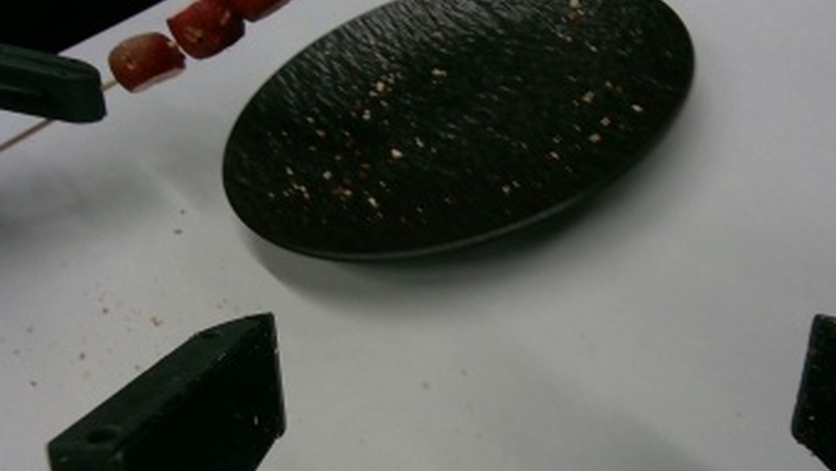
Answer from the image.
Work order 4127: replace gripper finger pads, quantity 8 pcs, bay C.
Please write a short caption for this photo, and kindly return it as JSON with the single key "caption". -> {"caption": "A dark plate scattered with crumbs on a pale surface, beside red pieces on a skewer"}
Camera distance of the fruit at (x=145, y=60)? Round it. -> About 23 centimetres.
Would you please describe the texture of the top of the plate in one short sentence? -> It looks rough and ridged, with a slate-like texture that catches the light.
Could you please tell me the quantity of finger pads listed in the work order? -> 8 pcs
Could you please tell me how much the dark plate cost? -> Sorry, the photo can't show that.
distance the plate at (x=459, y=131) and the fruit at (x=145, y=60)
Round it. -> About 14 centimetres.
